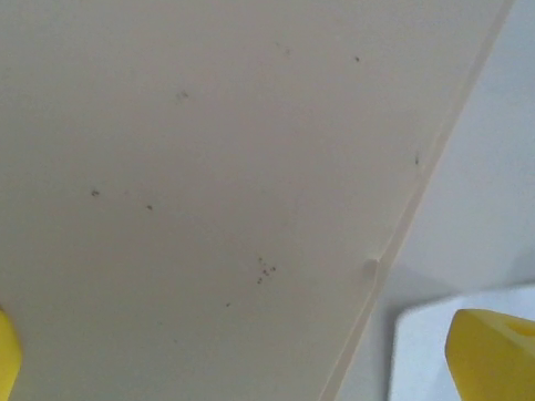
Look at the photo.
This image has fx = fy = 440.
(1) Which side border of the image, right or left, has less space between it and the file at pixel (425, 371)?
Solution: Right
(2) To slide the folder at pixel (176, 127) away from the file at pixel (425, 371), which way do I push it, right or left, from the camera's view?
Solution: Left
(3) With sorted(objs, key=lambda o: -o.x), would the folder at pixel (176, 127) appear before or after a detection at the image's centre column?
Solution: After
